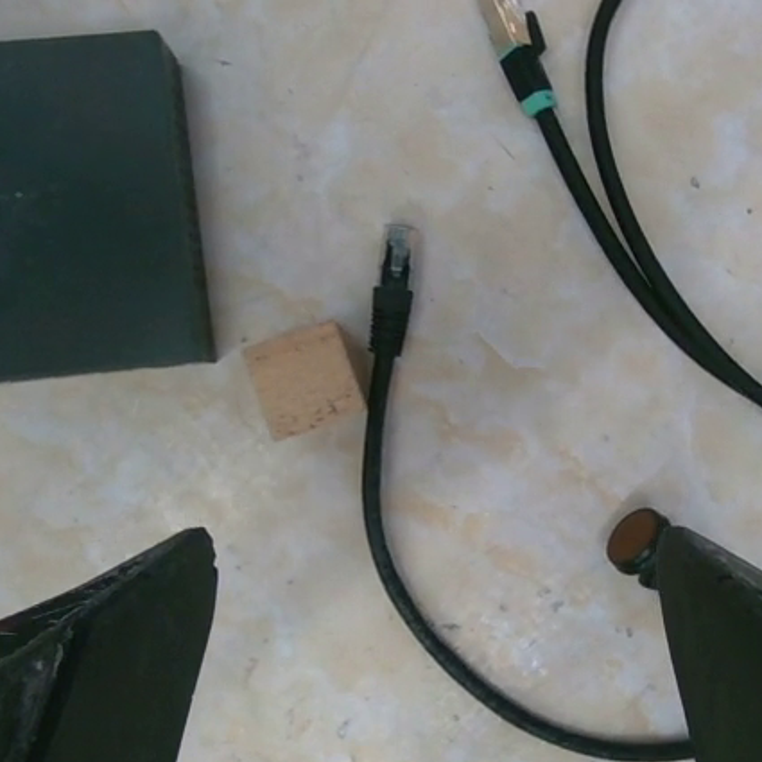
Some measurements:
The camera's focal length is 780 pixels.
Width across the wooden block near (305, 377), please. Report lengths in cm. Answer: Width-wise, the wooden block near (305, 377) comes in at 3.1 centimetres.
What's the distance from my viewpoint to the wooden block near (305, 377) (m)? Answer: The range from the camera to the wooden block near (305, 377) is 0.235 metres.
